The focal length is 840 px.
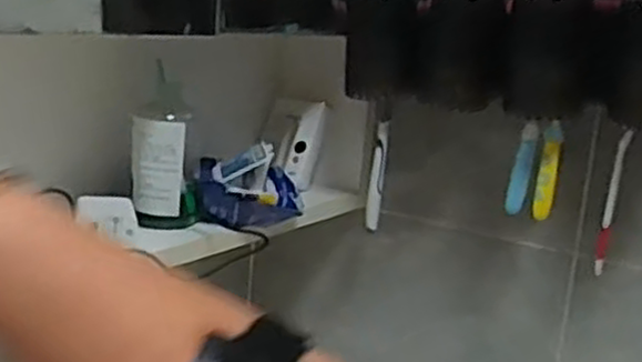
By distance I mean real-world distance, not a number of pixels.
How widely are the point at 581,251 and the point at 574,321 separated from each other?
0.072 m

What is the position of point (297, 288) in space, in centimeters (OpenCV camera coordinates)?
(-2.8, 12.6, 99.0)

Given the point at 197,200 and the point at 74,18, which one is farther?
the point at 74,18

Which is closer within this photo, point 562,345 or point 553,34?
point 553,34

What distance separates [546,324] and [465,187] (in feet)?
0.512

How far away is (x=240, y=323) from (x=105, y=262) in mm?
48

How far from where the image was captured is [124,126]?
707 mm

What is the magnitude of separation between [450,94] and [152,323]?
561 millimetres

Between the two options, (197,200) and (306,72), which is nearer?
(197,200)

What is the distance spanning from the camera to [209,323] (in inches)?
10.57

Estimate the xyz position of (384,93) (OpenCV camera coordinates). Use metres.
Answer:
(0.059, -0.082, 0.810)

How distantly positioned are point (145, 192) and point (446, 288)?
357 mm

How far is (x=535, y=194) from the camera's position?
30.29 inches

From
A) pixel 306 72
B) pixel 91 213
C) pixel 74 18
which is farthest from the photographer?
pixel 74 18

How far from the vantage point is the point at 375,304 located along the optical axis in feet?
3.069

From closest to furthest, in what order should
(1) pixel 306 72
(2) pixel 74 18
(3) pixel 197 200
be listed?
(3) pixel 197 200 → (1) pixel 306 72 → (2) pixel 74 18

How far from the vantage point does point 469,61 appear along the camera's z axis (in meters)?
0.757

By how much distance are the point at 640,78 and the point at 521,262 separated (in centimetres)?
23.9

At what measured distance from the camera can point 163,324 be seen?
0.852 feet

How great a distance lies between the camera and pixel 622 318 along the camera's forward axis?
80.8 centimetres

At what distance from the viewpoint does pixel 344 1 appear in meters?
0.815

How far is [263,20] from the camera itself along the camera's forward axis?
0.855m

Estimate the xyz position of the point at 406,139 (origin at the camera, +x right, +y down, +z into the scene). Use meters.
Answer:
(0.087, -0.043, 0.886)
